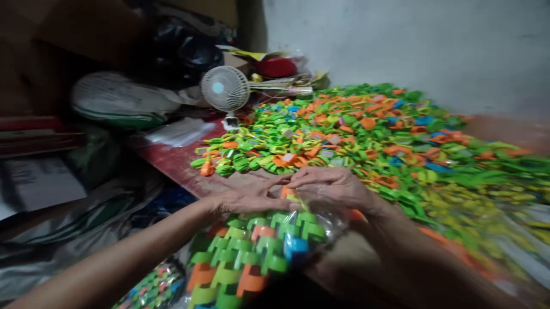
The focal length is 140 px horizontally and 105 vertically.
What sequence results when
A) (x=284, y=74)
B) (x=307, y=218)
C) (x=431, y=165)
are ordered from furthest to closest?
1. (x=284, y=74)
2. (x=431, y=165)
3. (x=307, y=218)

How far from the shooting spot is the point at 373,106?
53.2cm

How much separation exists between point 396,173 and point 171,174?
766 mm

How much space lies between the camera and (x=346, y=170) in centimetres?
19.5

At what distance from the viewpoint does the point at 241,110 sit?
882 millimetres

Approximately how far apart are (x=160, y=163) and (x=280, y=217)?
0.521 metres

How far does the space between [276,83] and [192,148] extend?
698mm

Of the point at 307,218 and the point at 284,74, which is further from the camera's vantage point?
the point at 284,74

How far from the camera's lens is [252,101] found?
97.3 cm

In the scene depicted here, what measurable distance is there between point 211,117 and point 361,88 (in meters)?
0.917

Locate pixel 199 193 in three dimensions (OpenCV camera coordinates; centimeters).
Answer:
(-20.8, 14.8, 39.7)

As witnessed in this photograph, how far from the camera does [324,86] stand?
3.191ft

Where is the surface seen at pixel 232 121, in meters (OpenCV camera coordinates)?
(-0.216, -0.255, 0.766)

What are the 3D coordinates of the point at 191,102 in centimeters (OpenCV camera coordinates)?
(-39.6, -35.4, 67.8)

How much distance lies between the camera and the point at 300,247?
0.175 metres

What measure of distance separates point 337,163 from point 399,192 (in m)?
0.187

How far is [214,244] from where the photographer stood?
21.0 cm

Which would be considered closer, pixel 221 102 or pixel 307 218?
pixel 307 218

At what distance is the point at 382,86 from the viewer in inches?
31.88

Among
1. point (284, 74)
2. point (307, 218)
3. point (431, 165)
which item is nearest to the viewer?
point (307, 218)

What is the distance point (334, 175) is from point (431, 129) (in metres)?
0.597

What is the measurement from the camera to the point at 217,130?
70.3 cm
